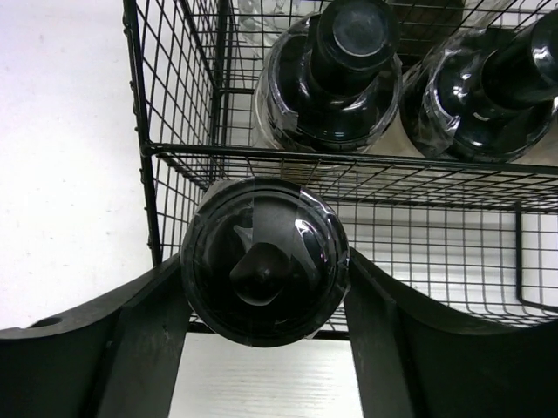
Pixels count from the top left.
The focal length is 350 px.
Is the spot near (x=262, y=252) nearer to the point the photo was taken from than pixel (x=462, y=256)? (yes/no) Yes.
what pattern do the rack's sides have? square wire grid
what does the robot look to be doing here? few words moving a bottle into or out of a rack
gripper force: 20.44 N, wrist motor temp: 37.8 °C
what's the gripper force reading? 20.44 N
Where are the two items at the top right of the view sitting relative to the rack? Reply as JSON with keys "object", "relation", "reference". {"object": "two dark bottles", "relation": "in", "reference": "black wire rack"}
